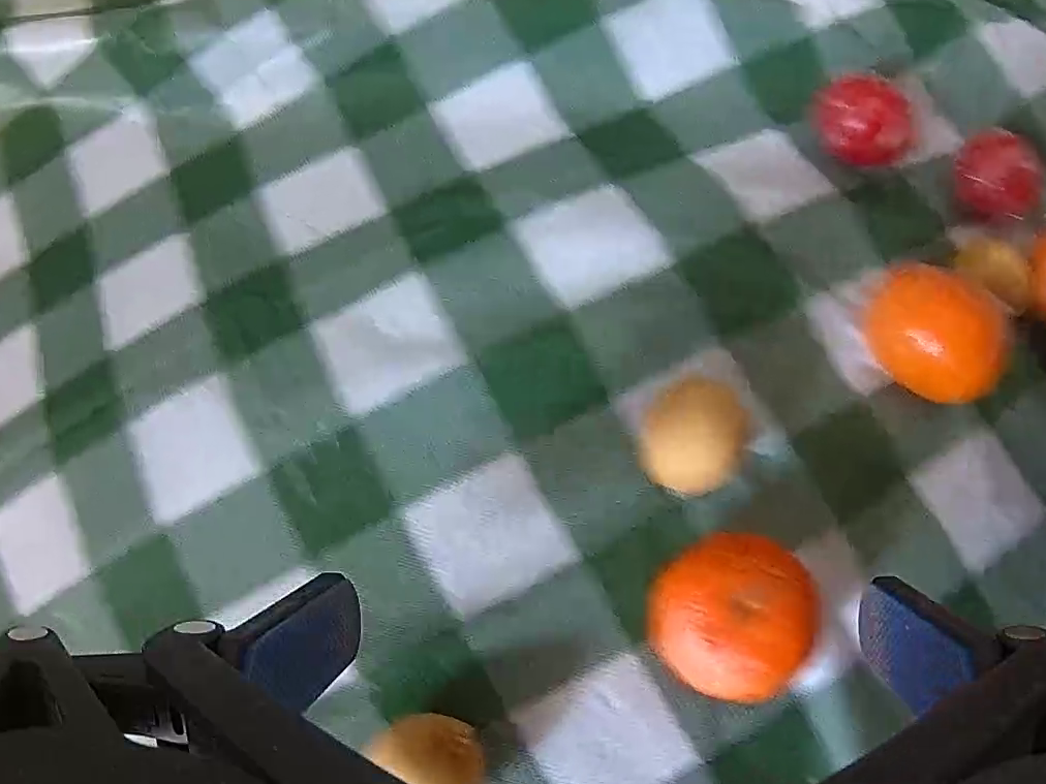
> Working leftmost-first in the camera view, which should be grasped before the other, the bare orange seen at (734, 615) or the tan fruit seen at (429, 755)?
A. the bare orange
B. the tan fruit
B
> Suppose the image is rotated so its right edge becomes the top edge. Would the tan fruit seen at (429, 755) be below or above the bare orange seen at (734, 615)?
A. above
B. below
B
